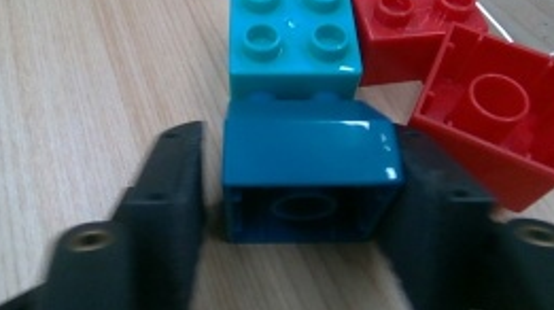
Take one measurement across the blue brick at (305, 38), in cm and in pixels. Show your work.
Physical span ≈ 3.1 cm
Edge pixels: (230, 38), (355, 38)
Apparent span = 355 - 230 = 125 px
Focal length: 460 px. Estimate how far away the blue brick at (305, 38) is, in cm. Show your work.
Depth = focal length · physical span / apparent span = 460 · 3.1 / 125 = 11.4 cm
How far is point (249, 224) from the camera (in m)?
0.096
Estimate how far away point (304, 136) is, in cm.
8.1
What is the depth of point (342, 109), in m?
0.088
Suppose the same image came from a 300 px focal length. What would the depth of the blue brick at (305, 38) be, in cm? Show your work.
Depth = focal length · physical span / apparent span = 300 · 3.1 / 125 = 7.4 cm
